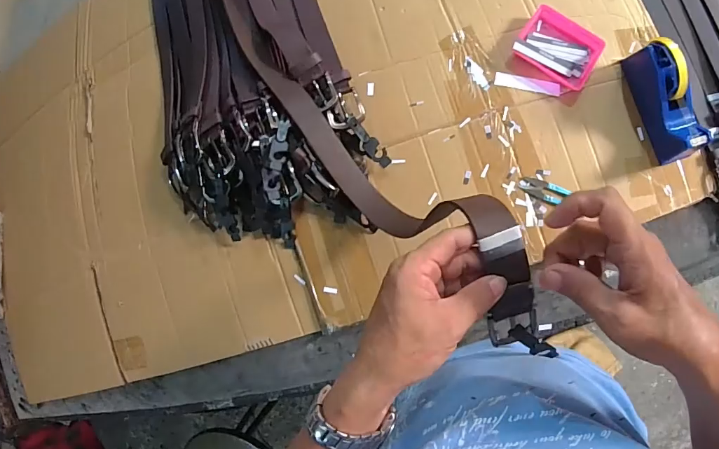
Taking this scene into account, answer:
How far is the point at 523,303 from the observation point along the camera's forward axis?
0.329 metres

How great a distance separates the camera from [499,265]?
308 millimetres

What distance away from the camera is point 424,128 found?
53.8 cm

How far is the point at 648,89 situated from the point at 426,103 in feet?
0.974

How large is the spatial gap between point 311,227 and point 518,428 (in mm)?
364

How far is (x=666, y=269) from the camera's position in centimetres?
20.7

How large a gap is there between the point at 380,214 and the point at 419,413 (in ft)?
0.802

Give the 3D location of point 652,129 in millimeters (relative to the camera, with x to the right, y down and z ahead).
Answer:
(376, -129, 460)

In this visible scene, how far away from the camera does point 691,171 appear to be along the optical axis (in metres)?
0.459

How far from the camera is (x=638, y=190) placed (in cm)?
47.7

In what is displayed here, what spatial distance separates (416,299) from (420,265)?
2.4 cm

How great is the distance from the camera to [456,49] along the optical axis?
20.97 inches

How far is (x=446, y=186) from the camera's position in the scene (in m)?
0.529

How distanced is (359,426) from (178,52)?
0.589 m

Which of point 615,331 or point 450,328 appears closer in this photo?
point 615,331

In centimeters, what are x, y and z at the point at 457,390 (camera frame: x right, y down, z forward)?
(8.2, 14.7, 35.4)

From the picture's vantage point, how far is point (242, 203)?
574 millimetres

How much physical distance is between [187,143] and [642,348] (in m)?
0.543

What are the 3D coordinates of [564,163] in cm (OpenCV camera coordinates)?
(25.7, -7.9, 50.0)
